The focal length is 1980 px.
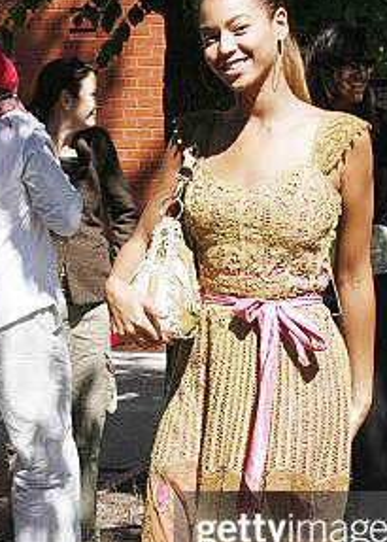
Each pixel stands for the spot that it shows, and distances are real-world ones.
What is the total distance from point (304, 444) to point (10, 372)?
2.13 metres

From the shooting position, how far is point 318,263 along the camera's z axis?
4.71 metres

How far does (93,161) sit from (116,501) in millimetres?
2062

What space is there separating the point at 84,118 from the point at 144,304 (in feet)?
9.41

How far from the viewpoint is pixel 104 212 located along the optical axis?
7540mm

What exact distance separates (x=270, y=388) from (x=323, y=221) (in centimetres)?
41

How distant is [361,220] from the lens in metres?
4.76

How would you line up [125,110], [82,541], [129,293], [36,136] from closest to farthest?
[129,293]
[36,136]
[82,541]
[125,110]

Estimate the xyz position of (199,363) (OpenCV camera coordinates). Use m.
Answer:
(0.01, 0.22, 4.71)

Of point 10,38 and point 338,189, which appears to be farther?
point 10,38

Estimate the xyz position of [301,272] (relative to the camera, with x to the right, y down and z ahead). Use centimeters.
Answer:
(25, 0, 468)

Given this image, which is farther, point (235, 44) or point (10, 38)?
point (10, 38)

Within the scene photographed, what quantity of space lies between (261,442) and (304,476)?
133 millimetres

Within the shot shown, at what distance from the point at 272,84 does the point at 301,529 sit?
105cm

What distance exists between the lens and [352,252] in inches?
187

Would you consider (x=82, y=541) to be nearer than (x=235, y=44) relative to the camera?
No

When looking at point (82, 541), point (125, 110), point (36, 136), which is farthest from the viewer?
point (125, 110)

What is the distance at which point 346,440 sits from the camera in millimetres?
4696

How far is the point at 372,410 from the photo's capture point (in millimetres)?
7313

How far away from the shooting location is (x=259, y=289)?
4649 mm

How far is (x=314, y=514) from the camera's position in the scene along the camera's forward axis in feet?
15.1

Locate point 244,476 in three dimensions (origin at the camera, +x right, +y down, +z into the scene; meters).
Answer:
(0.12, 0.48, 4.57)

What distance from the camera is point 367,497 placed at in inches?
292
